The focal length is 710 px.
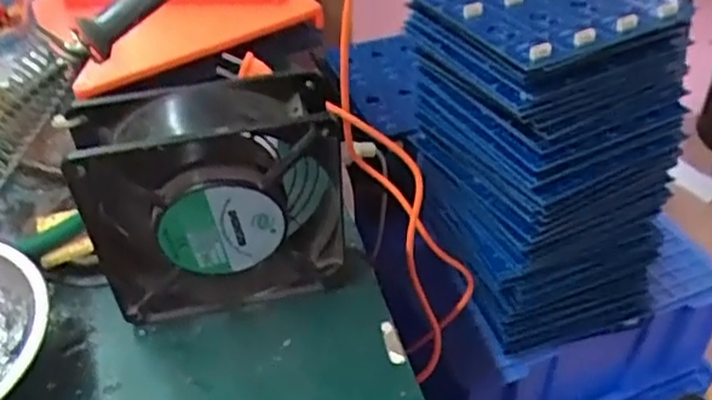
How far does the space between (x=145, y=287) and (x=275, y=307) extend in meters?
0.07

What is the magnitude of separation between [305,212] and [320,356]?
86 mm

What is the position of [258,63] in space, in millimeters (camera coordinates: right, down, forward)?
(-70, -98, 513)

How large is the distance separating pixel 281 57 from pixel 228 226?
28.4 cm

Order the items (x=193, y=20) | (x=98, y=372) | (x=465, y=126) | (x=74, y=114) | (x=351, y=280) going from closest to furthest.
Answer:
(x=74, y=114)
(x=98, y=372)
(x=351, y=280)
(x=193, y=20)
(x=465, y=126)

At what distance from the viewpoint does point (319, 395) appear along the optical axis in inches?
13.62

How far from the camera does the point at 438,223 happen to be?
76.8cm

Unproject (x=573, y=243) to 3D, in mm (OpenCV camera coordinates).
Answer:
(194, 38, 637)

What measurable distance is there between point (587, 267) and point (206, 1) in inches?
16.37

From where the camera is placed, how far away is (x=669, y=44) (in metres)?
0.56

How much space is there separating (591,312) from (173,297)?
0.48 m

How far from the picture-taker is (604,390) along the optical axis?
2.753ft

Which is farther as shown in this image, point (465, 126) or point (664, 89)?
point (465, 126)

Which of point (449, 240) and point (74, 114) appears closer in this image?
point (74, 114)

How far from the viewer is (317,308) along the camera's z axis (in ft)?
1.26

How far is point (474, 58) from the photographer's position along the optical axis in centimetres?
60.5

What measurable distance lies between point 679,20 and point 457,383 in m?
0.38

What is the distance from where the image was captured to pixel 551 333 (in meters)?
0.72

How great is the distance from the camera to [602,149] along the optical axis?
22.64 inches

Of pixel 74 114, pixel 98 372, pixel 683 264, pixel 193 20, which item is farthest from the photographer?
pixel 683 264

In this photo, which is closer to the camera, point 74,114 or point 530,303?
point 74,114

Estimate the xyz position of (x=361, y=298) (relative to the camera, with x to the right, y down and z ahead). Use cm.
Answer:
(0.3, 5.4, 38.8)

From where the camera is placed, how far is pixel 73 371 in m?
0.36
